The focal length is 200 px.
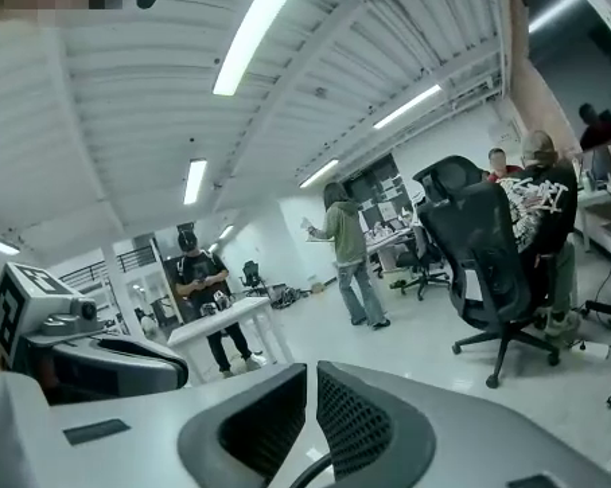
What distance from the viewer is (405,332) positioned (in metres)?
1.63

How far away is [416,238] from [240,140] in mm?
2833

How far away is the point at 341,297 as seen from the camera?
351.8cm

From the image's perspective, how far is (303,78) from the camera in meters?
2.14

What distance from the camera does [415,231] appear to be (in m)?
2.19

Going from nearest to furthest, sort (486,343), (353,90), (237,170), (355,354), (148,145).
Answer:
(486,343) → (355,354) → (148,145) → (353,90) → (237,170)

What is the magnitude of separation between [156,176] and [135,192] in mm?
513

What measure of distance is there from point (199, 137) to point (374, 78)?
8.429 feet

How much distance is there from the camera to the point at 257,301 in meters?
1.59

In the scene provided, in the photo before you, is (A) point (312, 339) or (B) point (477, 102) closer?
(A) point (312, 339)

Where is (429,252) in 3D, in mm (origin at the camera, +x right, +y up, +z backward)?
(1417, -72, -2103)

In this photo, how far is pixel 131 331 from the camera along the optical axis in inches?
121.11

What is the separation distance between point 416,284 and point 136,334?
200.99 inches

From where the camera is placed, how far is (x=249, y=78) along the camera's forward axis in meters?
1.89

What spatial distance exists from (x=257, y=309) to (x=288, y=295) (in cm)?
320.3

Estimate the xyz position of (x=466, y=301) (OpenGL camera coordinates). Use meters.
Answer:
(0.836, -0.286, -0.862)

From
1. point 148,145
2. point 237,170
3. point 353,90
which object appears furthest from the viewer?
point 237,170

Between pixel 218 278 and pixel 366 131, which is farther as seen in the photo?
pixel 366 131

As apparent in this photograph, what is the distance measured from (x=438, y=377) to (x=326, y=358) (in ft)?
3.40

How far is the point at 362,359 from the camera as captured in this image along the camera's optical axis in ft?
4.92

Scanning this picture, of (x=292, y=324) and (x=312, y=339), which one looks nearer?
(x=312, y=339)

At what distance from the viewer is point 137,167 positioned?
233.1cm

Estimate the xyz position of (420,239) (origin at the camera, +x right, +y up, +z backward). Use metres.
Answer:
(1.309, 0.064, -2.140)
